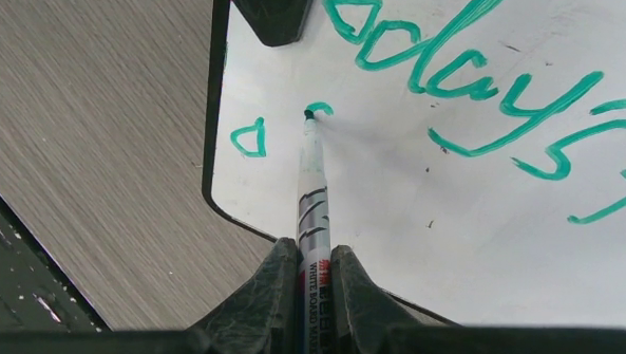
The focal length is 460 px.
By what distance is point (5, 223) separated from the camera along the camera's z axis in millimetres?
298

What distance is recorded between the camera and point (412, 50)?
138 mm

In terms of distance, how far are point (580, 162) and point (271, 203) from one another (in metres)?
0.142

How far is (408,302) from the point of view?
264mm

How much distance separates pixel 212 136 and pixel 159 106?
0.305 ft

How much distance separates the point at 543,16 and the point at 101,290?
294mm

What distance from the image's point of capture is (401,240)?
0.217 meters

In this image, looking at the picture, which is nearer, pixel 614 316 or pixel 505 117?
pixel 505 117

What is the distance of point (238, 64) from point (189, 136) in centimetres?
12.8

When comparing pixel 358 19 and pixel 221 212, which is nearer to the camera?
pixel 358 19

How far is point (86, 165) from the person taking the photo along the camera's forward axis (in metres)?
0.292

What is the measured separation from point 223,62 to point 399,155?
2.94 inches

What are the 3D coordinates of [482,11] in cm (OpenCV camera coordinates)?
(4.5, -4.4, 12.1)

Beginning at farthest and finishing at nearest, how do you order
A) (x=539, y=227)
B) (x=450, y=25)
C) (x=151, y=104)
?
(x=151, y=104), (x=539, y=227), (x=450, y=25)

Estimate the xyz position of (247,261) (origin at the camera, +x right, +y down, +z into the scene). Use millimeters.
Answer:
(-42, 55, 294)

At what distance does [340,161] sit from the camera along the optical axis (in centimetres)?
19.0

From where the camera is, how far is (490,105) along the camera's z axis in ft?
0.465

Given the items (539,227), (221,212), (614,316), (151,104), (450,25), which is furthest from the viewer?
(151,104)

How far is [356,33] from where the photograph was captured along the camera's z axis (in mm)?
142

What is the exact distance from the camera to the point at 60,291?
30.1 cm

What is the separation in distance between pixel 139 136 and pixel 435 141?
0.650ft

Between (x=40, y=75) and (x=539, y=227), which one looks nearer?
(x=539, y=227)

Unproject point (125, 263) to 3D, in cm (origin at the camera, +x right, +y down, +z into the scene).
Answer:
(-12.2, 5.7, 29.8)
